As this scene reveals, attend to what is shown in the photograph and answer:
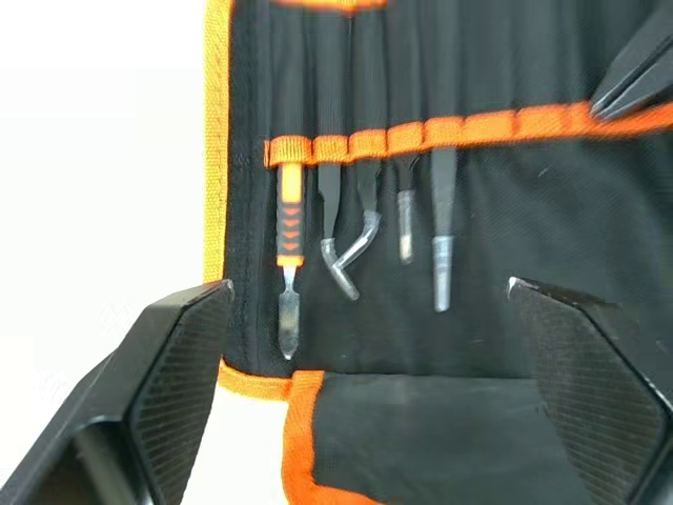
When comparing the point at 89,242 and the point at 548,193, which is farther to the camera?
the point at 89,242

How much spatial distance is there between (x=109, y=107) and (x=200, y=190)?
7.0 cm

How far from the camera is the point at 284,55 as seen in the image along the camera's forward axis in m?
0.168

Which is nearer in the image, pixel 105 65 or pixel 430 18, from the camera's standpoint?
pixel 430 18

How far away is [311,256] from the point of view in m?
0.162

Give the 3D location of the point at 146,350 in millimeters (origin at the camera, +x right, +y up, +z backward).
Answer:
(-30, -16, -66)

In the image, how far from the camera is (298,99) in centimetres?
16.3

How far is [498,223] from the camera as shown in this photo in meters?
0.147

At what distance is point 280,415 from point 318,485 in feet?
0.092

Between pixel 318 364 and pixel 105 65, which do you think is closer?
pixel 318 364

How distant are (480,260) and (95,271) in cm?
16.2

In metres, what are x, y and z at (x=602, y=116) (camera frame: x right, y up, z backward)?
(0.090, 0.046, -0.138)

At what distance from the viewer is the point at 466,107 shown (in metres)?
0.150

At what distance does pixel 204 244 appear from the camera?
0.538 ft

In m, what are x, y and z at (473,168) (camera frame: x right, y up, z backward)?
(0.050, 0.030, -0.150)

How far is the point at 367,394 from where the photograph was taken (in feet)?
0.492

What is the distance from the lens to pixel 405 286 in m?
0.153

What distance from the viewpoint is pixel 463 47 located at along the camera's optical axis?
0.150 metres

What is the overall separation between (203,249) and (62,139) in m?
0.104

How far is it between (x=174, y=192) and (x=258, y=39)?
73 mm

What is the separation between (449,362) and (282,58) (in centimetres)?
13.5
